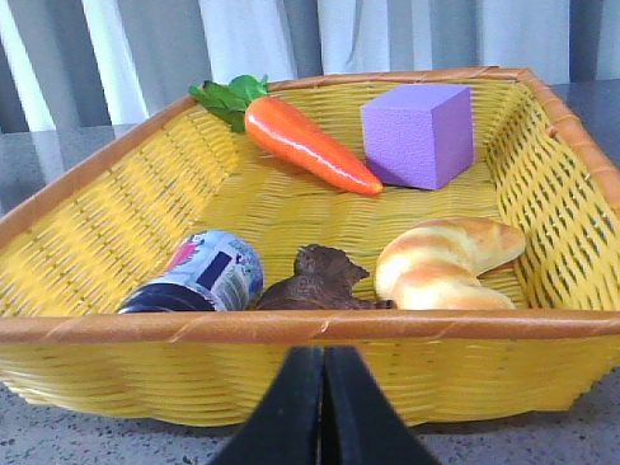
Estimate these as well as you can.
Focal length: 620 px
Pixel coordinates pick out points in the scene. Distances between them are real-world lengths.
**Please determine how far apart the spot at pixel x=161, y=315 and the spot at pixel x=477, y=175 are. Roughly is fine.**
Approximately 0.32m.

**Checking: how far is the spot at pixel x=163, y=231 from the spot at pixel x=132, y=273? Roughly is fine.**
Straight line: 0.05m.

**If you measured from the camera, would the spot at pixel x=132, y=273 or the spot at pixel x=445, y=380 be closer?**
The spot at pixel x=445, y=380 is nearer the lens.

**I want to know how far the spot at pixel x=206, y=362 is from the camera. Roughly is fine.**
Roughly 0.22m.

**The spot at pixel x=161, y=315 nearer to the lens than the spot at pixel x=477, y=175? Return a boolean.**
True

